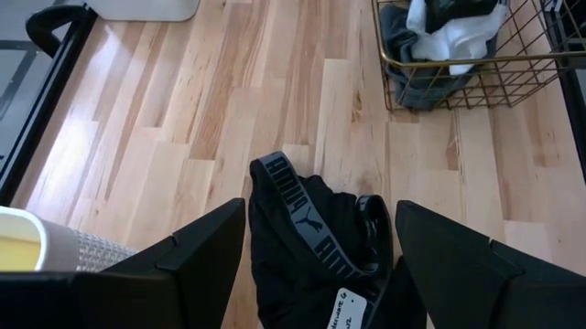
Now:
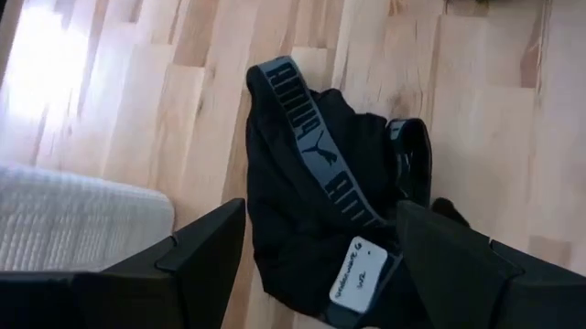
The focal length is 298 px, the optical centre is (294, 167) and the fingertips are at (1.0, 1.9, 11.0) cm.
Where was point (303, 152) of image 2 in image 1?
[296, 223]
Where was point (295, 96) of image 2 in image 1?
[287, 181]
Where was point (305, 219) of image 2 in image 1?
[300, 278]
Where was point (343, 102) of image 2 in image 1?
[324, 185]
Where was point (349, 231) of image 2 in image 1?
[335, 283]
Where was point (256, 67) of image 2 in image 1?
[257, 160]
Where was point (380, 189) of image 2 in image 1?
[356, 248]
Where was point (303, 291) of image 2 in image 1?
out of view
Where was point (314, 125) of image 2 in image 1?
[303, 202]
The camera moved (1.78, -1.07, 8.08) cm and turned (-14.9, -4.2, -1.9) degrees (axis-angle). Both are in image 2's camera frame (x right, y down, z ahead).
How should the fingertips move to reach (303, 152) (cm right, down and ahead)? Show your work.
Match in image 1: (296, 223)
Lens distortion: small
With the camera's turn undone = (296, 223) rotated by (14.9, 4.2, 1.9) degrees = (317, 145)
Parallax in x = 317 - 303 = 14 px
Pixels from centre = 317 - 294 = 23 px
Depth = (focal length × move right - pixels from centre × move ahead) / parallax = (298 × 1.78 - 23 × 8.08) / 14 = (530.44 - 185.84) / 14 = 344.6 / 14 = 24.6 cm
Right of the camera = (x - centre x) × depth / focal length = (303 - 294) × 24.6 / 298 = 0.7 cm
Down from the camera = (y - centre y) × depth / focal length = (152 - 167) × 24.6 / 298 = -1.2 cm
Offset = (right, down, depth) - fingertips = (0.7, -1.2, 24.6) - (1.0, 1.9, 11.0) = (-0.3, -3.1, 13.6) cm
Between the fingers? no
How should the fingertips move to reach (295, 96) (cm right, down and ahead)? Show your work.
Match in image 1: (287, 181)
Lens distortion: small
With the camera's turn undone = (287, 181) rotated by (14.9, 4.2, 1.9) degrees = (310, 103)
Parallax in x = 310 - 295 = 15 px
Pixels from centre = 310 - 294 = 16 px
Depth = (focal length × move right - pixels from centre × move ahead) / parallax = (298 × 1.78 - 16 × 8.08) / 15 = (530.44 - 129.28) / 15 = 401.16 / 15 = 26.7 cm
Right of the camera = (x - centre x) × depth / focal length = (295 - 294) × 26.7 / 298 = 0.1 cm
Down from the camera = (y - centre y) × depth / focal length = (96 - 167) × 26.7 / 298 = -6.4 cm
Offset = (right, down, depth) - fingertips = (0.1, -6.4, 26.7) - (1.0, 1.9, 11.0) = (-0.9, -8.3, 15.7) cm
Between the fingers? no
